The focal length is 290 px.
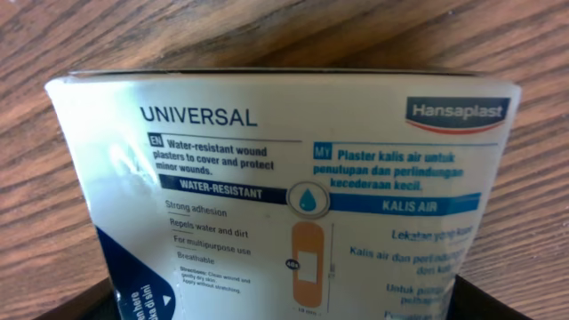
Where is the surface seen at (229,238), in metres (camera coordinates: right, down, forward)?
(-0.011, 0.017, 0.062)

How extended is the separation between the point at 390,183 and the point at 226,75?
35 mm

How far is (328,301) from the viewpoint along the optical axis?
0.205ft

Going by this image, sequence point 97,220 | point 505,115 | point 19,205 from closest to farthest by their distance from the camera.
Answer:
point 505,115 → point 97,220 → point 19,205

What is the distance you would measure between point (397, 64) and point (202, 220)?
6.5 centimetres

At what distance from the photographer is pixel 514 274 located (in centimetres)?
10.6

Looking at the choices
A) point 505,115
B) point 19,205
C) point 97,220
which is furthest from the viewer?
point 19,205

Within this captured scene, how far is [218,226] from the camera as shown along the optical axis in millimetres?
61

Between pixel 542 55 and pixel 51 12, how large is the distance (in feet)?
0.440

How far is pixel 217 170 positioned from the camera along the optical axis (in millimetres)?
56

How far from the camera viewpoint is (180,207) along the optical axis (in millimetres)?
61

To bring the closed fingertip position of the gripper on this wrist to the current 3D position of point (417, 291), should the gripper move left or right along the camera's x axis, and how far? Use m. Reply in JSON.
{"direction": "right", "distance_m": 0.027}

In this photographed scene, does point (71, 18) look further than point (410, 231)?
Yes

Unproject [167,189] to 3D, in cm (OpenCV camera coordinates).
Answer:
(-2.4, 0.6, 6.0)

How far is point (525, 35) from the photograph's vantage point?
0.246 feet

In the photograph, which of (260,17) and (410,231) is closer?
(410,231)

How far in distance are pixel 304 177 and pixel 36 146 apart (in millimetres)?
96

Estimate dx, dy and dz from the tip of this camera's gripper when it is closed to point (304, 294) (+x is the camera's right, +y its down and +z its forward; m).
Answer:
(0.005, -0.005, -0.032)

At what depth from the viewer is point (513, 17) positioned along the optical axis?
7.4cm

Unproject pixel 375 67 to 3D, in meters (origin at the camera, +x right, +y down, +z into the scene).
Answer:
(0.026, -0.025, 0.080)

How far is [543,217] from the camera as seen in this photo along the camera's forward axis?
96 mm

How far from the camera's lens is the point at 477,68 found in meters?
0.079

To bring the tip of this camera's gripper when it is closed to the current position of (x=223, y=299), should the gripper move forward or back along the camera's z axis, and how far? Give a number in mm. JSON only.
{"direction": "back", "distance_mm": 26}

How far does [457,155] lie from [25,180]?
13.1 cm

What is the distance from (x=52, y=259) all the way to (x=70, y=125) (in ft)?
0.290

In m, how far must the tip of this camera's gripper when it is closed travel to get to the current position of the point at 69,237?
0.083
